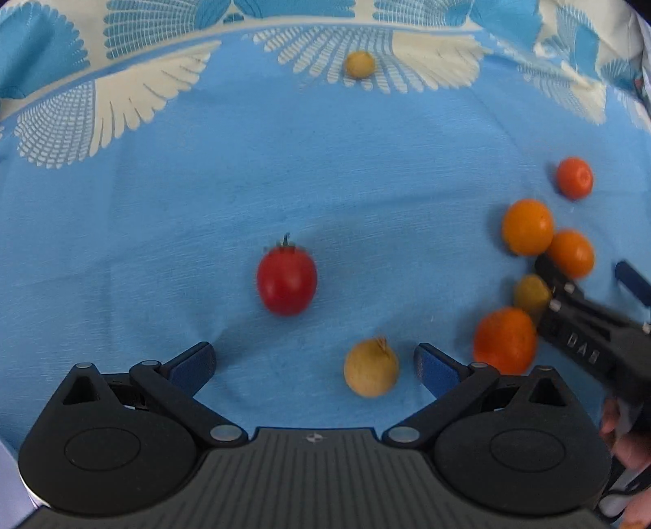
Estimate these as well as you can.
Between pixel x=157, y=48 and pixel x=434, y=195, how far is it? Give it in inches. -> 11.6 in.
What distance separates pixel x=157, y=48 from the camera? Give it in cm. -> 20.9 cm.
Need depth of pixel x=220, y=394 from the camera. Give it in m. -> 0.130 m.
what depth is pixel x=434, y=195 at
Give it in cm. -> 17.0 cm.
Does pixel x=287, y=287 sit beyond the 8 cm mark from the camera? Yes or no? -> Yes.
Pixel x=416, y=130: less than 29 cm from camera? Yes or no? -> Yes.
